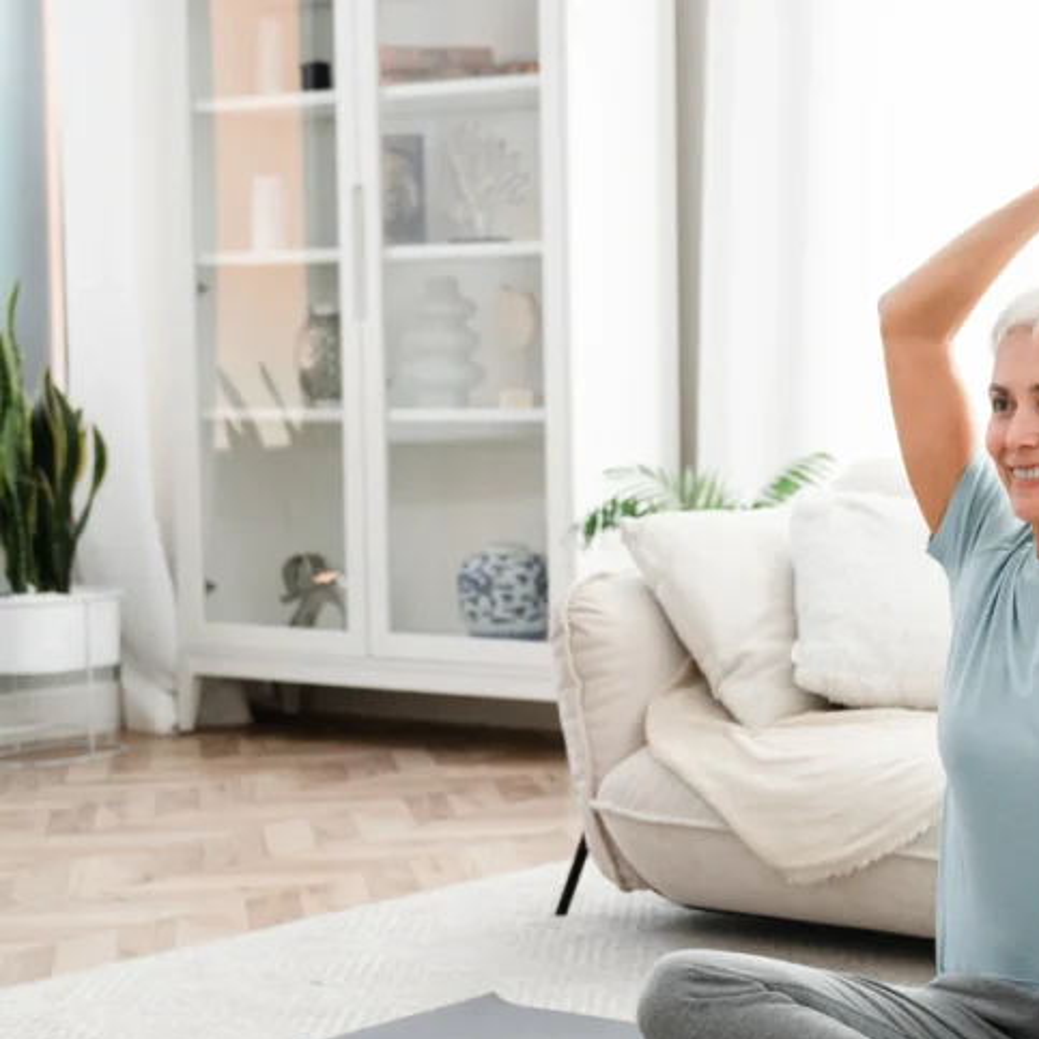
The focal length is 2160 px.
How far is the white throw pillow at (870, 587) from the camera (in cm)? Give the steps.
Endpoints: (870, 492), (870, 708)
Actual size ≈ 33.1 cm
Apparent size = 708 - 492 = 216 px
Depth = focal length · actual size / apparent size = 2160 · 33.1 / 216 = 331.0 cm
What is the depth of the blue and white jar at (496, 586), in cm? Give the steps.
Endpoints: (502, 543), (502, 638)
Actual size ≈ 22.3 cm
Apparent size = 638 - 543 = 95 px
Depth = focal length · actual size / apparent size = 2160 · 22.3 / 95 = 507.0 cm
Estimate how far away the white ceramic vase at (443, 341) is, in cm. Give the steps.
Endpoints: (438, 276), (437, 407)
Actual size ≈ 31.3 cm
Apparent size = √((438 - 437)² + (407 - 276)²) = 131 px
Depth = focal length · actual size / apparent size = 2160 · 31.3 / 131 = 516.1 cm
